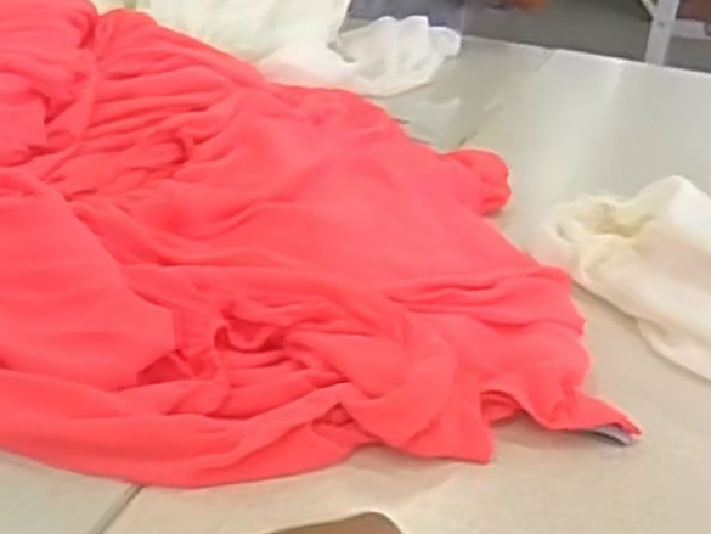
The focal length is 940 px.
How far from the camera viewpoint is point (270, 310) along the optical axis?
63.6 cm

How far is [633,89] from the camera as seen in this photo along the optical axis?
1.217 meters

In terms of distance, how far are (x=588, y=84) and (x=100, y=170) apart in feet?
2.331

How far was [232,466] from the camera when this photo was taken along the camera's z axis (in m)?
0.527

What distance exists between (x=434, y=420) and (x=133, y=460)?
0.178 meters

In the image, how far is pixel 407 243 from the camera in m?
0.729

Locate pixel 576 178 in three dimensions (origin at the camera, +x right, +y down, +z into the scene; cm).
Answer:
(30.1, -12.0, 129.4)

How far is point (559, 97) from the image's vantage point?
125.8 cm

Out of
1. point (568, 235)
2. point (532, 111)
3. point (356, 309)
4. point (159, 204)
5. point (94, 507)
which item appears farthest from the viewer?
point (532, 111)

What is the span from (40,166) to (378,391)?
35.4cm

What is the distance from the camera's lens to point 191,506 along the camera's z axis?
51.2 centimetres

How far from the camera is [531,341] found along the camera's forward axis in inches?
25.44

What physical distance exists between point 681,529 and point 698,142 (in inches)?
30.31

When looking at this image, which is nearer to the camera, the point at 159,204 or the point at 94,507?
the point at 94,507

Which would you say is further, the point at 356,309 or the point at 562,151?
the point at 562,151

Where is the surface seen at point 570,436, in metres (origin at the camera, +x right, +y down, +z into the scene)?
(0.133, 0.106, 0.584)

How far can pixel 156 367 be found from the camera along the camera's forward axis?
0.568 m

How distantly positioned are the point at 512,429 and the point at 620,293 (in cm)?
19.8

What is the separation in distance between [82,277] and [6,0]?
1.464 feet

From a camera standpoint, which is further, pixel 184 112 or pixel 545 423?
pixel 184 112

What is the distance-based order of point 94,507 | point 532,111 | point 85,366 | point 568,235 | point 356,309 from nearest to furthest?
point 94,507
point 85,366
point 356,309
point 568,235
point 532,111

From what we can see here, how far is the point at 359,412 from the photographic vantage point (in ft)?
1.850

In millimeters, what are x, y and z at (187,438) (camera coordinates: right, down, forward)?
(-96, 99, 530)
